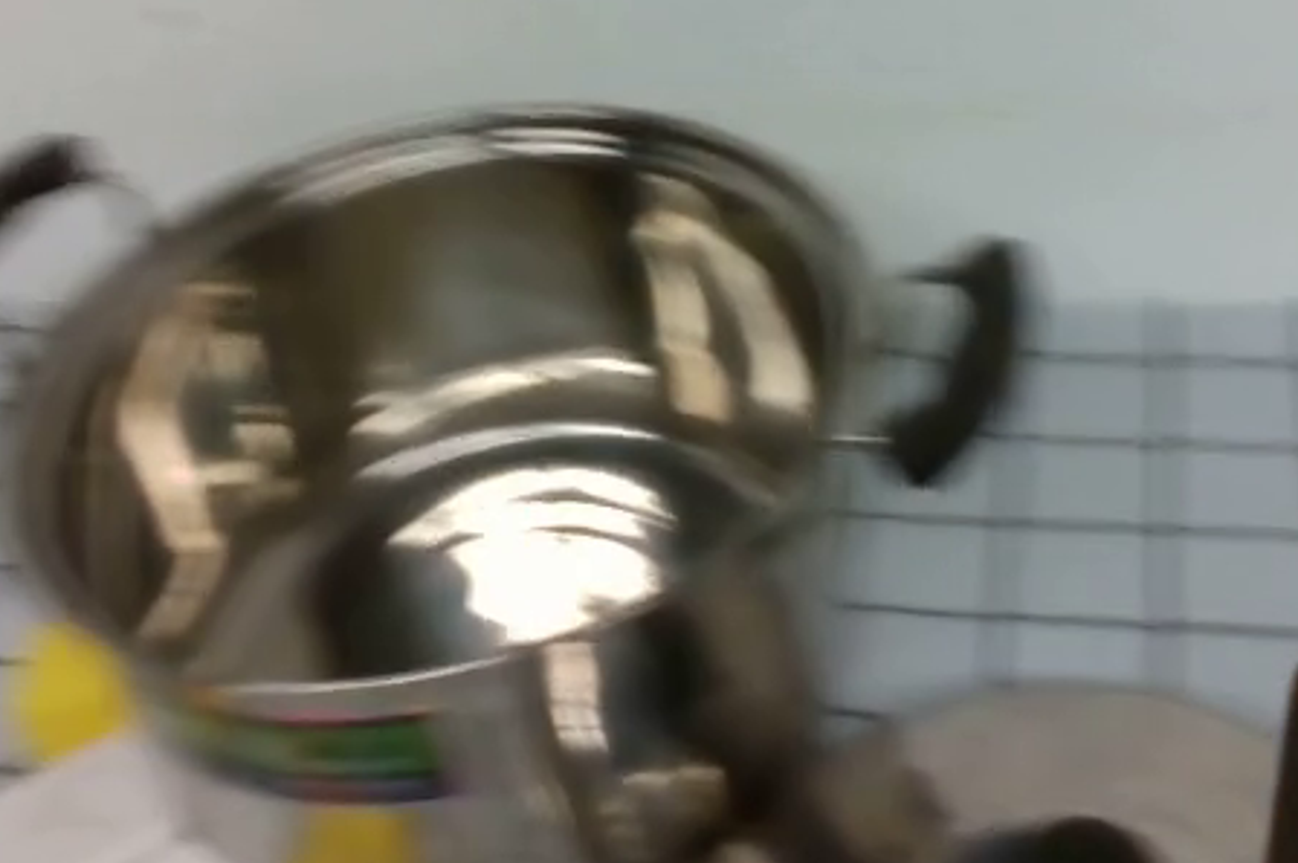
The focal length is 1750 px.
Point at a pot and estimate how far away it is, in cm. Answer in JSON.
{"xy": [415, 464], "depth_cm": 58.6}
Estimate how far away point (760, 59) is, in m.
0.599
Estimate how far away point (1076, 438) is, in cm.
59.1
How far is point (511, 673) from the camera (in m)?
0.382
